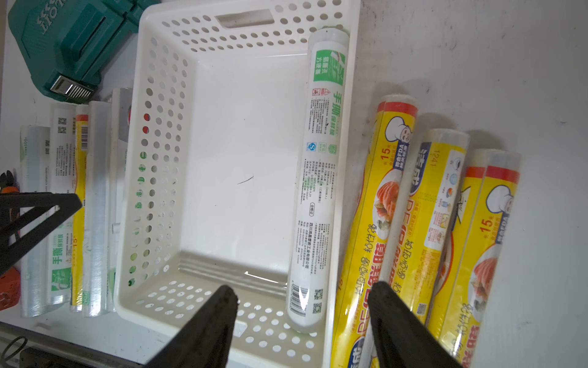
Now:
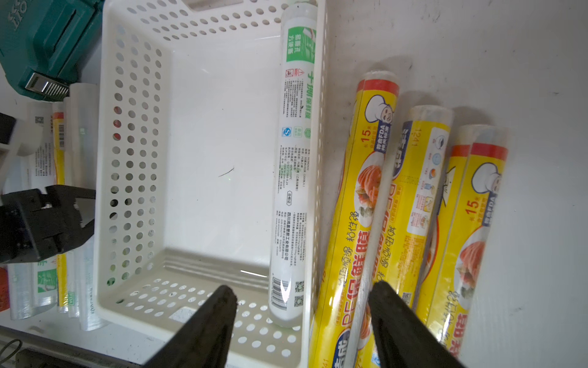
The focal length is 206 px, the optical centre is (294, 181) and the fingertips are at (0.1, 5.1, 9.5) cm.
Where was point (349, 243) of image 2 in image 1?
[367, 254]
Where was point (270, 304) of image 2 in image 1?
[289, 310]
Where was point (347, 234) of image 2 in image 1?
[365, 245]
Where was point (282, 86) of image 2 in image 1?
[308, 104]
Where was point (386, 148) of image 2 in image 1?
[403, 166]
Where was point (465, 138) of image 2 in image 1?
[480, 161]
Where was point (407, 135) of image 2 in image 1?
[426, 155]
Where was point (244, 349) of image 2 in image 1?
[265, 352]
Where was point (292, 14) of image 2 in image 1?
[321, 37]
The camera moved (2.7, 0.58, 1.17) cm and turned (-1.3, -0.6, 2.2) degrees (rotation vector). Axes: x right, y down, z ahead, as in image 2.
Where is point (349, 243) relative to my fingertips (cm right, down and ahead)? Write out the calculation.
Same point in image 1: (367, 254)
Lens distortion: small
Corrected for the turn = (367, 254) rotated by (1.3, 0.6, -2.2) degrees = (372, 246)
Shift in x = 372 − 349 = 23 px
Pixels from centre = 372 − 294 = 78 px
Depth = (focal length × move right − pixels from centre × move ahead) / shift = (206 × 2.7 − 78 × 1.17) / 23 = (556.2 − 91.26) / 23 = 464.94 / 23 = 20.2 cm
Right of the camera ≈ 5.4 cm
Down from the camera ≈ 5.7 cm
From the fingertips = (right, down, depth) − fingertips = (5.4, 5.7, 20.2) − (0.1, 5.1, 9.5) = (5.3, 0.6, 10.7) cm
Between the fingers? no
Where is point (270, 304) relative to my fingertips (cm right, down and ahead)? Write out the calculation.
Same point in image 1: (289, 310)
Lens distortion: small
Corrected for the turn = (289, 310) rotated by (1.3, 0.6, -2.2) degrees = (296, 304)
Shift in x = 296 − 270 = 26 px
Pixels from centre = 296 − 294 = 2 px
Depth = (focal length × move right − pixels from centre × move ahead) / shift = (206 × 2.7 − 2 × 1.17) / 26 = (556.2 − 2.34) / 26 = 553.86 / 26 = 21.3 cm
Right of the camera ≈ -2.5 cm
Down from the camera ≈ 11.9 cm
From the fingertips = (right, down, depth) − fingertips = (-2.5, 11.9, 21.3) − (0.1, 5.1, 9.5) = (-2.6, 6.8, 11.8) cm
Between the fingers? no
